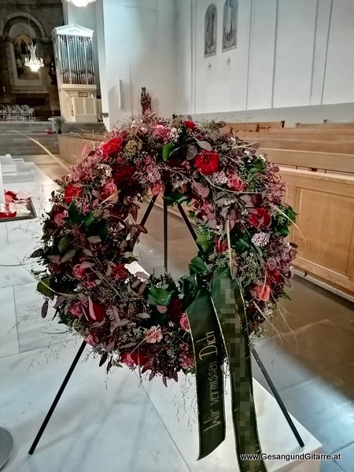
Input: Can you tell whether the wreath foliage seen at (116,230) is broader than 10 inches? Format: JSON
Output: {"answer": true}
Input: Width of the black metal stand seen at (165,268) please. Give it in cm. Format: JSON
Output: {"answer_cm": 61.4}
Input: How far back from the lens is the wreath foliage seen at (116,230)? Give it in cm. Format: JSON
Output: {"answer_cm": 148.1}
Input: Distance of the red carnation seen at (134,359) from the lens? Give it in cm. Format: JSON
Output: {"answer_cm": 144.7}
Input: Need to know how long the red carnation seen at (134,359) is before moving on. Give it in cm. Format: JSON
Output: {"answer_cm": 7.7}
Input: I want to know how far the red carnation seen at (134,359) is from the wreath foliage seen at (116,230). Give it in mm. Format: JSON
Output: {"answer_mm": 345}
